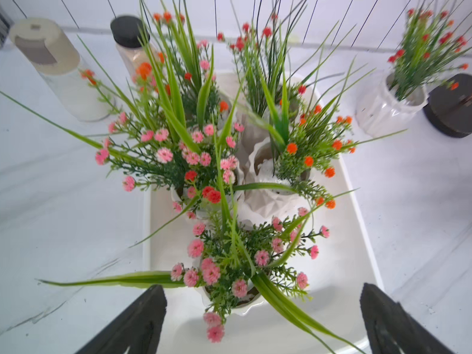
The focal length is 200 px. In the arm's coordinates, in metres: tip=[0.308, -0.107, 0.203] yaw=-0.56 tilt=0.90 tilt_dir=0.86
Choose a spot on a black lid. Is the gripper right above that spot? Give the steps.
Black lid: pixel (126, 26)
Where the gripper would land: (247, 287)
Gap right in the image ≈ -0.150 m
Gap up in the image ≈ 0.269 m
Image right, in the arm's axes = (cos(yaw), sin(yaw)) = (cos(-0.56), sin(-0.56)) = (0.847, -0.531)
Image up, in the arm's axes = (-sin(yaw), cos(yaw)) = (0.531, 0.847)
Move = gap right × image right + gap up × image up = -0.150 × (0.847, -0.531) + 0.269 × (0.531, 0.847) = (0.016, 0.307) m
Target = tip + move = (0.308, -0.107) + (0.016, 0.307) = (0.324, 0.200) m
Distance to move = √(0.016² + 0.307²) = 0.307 m
Lined up (within 0.02 m)? 0.307 ≥ 0.02, so no
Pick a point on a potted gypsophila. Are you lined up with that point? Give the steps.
Potted gypsophila: pixel (431, 45)
Where the gripper would land: (247, 287)
Gap right in the image ≈ 0.250 m
Gap up in the image ≈ 0.278 m
Image right, in the arm's axes = (cos(yaw), sin(yaw)) = (cos(-0.56), sin(-0.56)) = (0.847, -0.531)
Image up, in the arm's axes = (-sin(yaw), cos(yaw)) = (0.531, 0.847)
Move = gap right × image right + gap up × image up = 0.250 × (0.847, -0.531) + 0.278 × (0.531, 0.847) = (0.359, 0.103) m
Target = tip + move = (0.308, -0.107) + (0.359, 0.103) = (0.667, -0.004) m
Distance to move = √(0.359² + 0.103²) = 0.373 m
Lined up (within 0.02 m)? 0.373 ≥ 0.02, so no
